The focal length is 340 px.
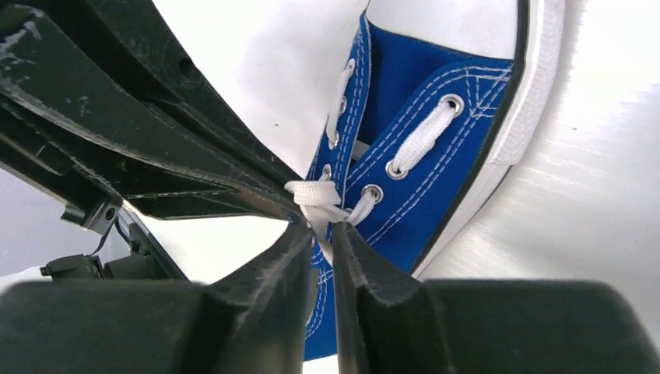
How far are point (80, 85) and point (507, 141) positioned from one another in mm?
152

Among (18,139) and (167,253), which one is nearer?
(18,139)

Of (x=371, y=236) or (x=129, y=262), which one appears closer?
(x=371, y=236)

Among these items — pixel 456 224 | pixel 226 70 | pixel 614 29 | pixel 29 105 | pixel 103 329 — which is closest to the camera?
pixel 103 329

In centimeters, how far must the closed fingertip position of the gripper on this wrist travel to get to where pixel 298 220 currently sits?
1.3

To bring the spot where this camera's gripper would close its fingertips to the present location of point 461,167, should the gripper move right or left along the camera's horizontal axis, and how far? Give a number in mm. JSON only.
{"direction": "right", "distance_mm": 59}

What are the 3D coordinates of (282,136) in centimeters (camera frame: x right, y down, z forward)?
(-3.6, -3.9, 26.5)

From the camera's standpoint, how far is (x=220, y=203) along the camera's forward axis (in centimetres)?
16.4

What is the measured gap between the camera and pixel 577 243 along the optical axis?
14.2 centimetres

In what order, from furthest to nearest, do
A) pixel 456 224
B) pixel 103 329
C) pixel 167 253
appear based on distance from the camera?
pixel 167 253 > pixel 456 224 > pixel 103 329

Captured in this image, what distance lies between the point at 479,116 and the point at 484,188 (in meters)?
0.04

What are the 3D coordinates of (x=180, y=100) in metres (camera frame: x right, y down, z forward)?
(-0.055, -0.032, 0.124)

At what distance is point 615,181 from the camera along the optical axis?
12.9cm

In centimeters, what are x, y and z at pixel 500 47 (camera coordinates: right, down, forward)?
(6.4, -5.1, 12.2)

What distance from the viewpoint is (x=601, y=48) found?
0.13 metres

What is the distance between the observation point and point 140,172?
149mm

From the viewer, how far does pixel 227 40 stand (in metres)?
0.29

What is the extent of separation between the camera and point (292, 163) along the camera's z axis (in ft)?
0.86

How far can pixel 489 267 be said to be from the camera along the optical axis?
170 mm

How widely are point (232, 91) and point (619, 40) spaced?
0.878ft

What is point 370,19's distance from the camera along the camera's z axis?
5.88 inches

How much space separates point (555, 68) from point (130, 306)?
15.8 cm

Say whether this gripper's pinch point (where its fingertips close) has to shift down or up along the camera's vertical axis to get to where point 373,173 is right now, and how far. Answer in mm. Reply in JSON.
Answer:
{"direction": "up", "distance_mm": 24}

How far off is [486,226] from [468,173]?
3.9cm

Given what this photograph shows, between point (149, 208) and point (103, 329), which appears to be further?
point (149, 208)

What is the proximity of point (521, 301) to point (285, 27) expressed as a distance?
0.25m

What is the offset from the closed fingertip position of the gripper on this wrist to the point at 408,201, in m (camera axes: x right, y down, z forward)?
(0.039, -0.011, 0.001)
